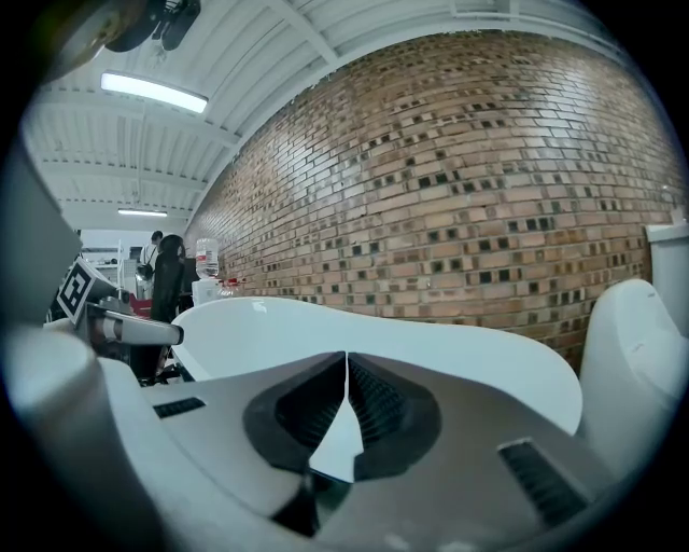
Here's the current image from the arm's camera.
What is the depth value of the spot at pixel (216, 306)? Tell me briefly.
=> It's roughly 26.3 inches from the lens.
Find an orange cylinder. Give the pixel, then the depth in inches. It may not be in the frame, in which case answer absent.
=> absent
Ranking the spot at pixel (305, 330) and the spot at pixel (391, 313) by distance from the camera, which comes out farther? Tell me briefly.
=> It would be the spot at pixel (305, 330).
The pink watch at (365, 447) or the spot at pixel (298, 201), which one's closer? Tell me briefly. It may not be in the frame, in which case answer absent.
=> absent
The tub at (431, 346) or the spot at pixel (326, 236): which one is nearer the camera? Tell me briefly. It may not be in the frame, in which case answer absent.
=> It's the tub at (431, 346).
